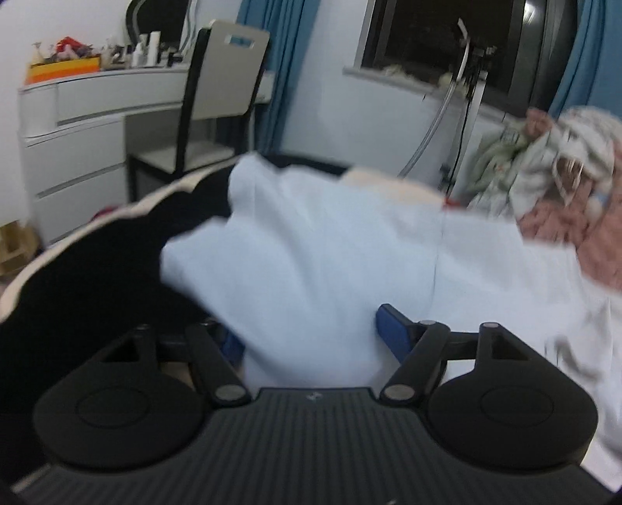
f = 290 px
the point at (229, 59) distance to camera (centimeters) ... 78
the point at (445, 183) depth value (centimeters) ... 101
depth offset the point at (458, 108) relative to the point at (545, 188) (centimeters) ... 28
farthest of the point at (180, 140) and the point at (400, 53) ... point at (400, 53)
sensor-to-point at (449, 150) distance (centimeters) ... 105
estimated 3D distance, the point at (458, 108) to the point at (180, 140) (centimeters) ... 104
3D distance between the point at (400, 53) and the point at (449, 150) (centimeters) ... 61
point-to-point distance the point at (229, 59)–the point at (445, 183) (centimeters) ... 89
